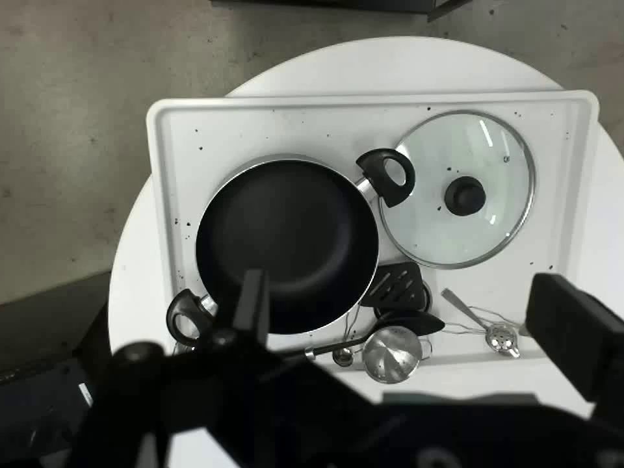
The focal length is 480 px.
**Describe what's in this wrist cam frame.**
A white tray on a round white table holds a black two-handled pan, a glass lid and assorted kitchen utensils, with dark gripper parts in the foreground.

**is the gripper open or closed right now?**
It looks open, with the fingers spread apart.

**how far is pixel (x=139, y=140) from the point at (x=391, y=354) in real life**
approximately 103.2 cm

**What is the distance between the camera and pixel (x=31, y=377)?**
approximately 102.7 cm

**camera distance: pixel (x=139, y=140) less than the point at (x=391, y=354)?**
no

